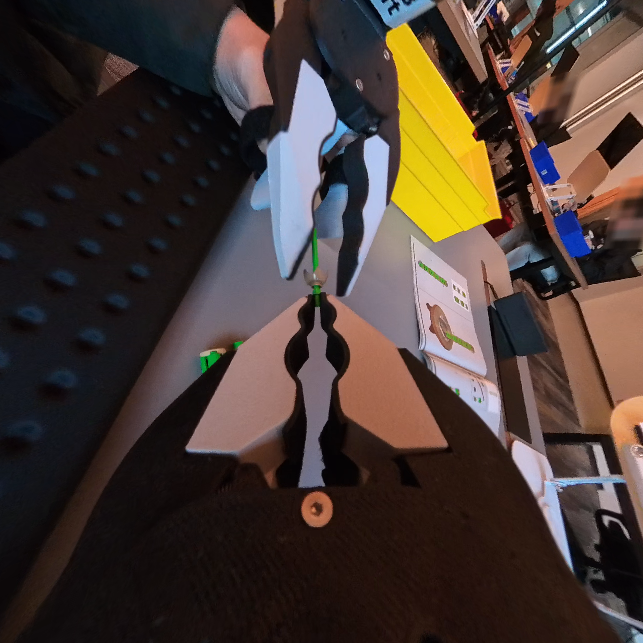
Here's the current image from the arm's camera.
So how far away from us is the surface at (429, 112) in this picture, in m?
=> 0.471 metres
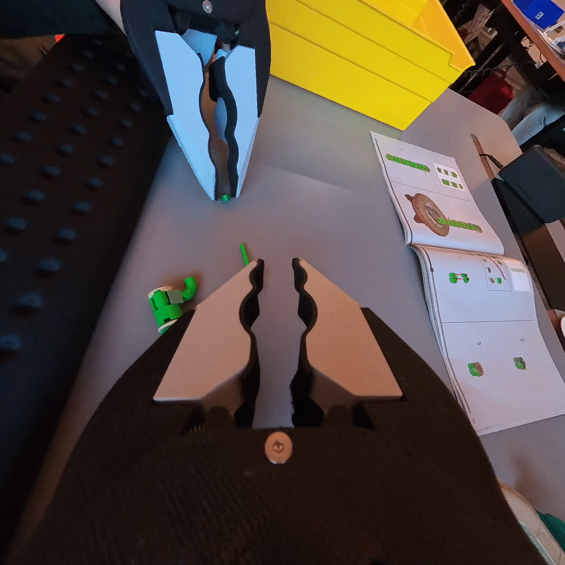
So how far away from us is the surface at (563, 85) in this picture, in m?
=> 1.460 metres
